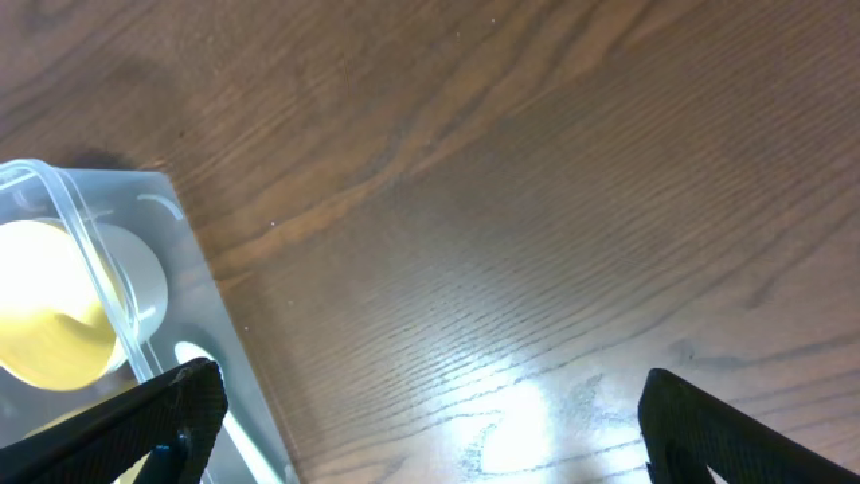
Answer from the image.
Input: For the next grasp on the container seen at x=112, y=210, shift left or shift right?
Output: Left.
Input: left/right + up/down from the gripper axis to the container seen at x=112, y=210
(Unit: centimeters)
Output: Left: 21.0 cm / down: 3.0 cm.
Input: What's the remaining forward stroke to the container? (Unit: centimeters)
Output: Approximately 19.7 cm.
